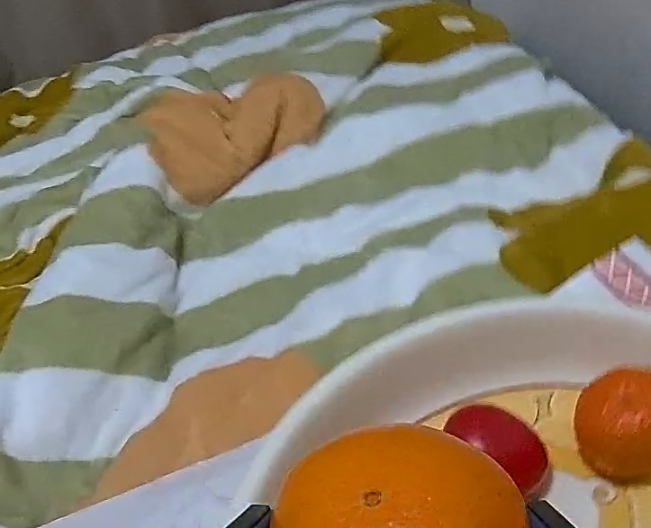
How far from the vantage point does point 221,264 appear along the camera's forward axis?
2.102 ft

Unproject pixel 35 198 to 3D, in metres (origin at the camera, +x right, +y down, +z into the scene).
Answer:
(-0.343, -0.086, 0.745)

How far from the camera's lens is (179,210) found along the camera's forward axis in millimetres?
682

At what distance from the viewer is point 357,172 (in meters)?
0.700

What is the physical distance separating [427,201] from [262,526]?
52.6 centimetres

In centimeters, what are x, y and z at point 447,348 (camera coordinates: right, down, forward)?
(4.2, 2.9, 22.8)

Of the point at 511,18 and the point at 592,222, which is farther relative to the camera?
the point at 511,18

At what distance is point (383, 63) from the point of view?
34.15 inches

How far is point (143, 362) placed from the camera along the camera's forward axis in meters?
0.535

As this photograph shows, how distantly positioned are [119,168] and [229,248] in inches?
5.93

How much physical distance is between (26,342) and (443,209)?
0.381 meters

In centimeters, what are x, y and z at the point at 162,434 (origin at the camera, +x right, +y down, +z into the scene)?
(-11.5, 11.5, 44.7)

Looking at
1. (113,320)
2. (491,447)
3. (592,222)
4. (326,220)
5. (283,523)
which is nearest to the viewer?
(283,523)

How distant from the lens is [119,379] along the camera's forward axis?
511 millimetres

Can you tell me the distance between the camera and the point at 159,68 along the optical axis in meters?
0.980

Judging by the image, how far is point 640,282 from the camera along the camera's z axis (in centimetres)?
28.4

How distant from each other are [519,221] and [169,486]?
389mm

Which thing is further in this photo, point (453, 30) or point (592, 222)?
point (453, 30)

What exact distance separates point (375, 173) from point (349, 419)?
500 millimetres

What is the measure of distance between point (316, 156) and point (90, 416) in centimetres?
38.0

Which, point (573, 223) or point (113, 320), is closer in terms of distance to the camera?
point (573, 223)

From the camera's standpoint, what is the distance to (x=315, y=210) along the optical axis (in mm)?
671

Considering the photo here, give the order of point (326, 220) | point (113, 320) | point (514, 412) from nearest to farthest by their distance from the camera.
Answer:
1. point (514, 412)
2. point (113, 320)
3. point (326, 220)
